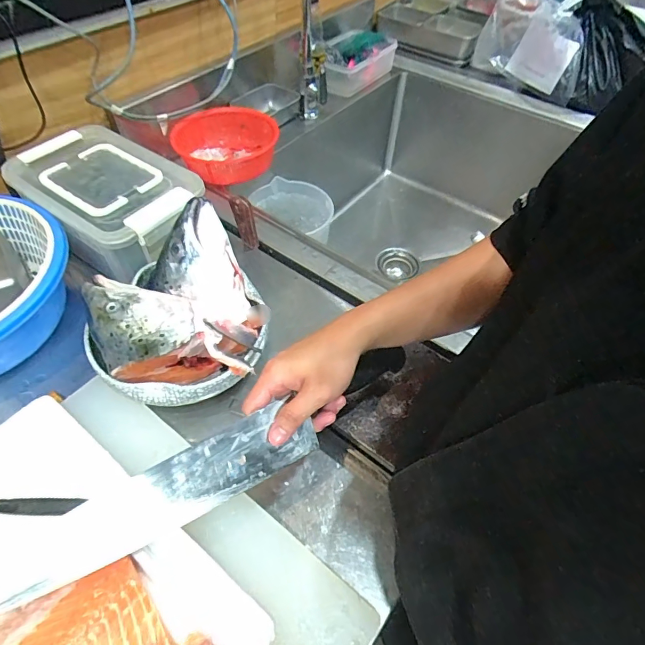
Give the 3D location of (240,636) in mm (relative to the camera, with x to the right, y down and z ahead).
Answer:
(-65, 250, 335)

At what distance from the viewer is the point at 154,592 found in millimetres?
343

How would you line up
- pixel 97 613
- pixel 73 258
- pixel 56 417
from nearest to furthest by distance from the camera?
pixel 97 613
pixel 56 417
pixel 73 258

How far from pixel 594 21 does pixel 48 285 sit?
1.130m

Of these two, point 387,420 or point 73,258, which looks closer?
point 387,420

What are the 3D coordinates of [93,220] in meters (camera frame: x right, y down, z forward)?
(-0.289, -0.128, 0.531)

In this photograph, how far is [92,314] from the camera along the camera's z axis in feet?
1.520

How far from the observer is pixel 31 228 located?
57.9 centimetres

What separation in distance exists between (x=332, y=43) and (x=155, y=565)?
1.132 meters

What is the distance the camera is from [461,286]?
0.393 meters

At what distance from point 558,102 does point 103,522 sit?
114.6 centimetres

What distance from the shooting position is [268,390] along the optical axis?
14.81 inches

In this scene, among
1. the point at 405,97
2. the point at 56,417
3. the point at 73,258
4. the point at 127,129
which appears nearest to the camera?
the point at 56,417

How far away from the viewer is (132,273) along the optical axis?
0.559 meters

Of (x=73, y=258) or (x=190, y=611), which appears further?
(x=73, y=258)

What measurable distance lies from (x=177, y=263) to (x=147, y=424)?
18.6 cm

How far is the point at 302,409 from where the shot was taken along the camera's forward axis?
370 mm

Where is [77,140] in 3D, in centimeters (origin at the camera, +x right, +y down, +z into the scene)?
(-36.9, -27.3, 63.3)

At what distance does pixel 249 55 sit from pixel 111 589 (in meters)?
0.945

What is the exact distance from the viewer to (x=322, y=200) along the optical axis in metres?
0.850

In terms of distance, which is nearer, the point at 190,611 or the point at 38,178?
the point at 190,611

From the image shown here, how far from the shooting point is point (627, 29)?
34.39 inches

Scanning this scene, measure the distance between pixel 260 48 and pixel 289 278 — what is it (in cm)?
57.7
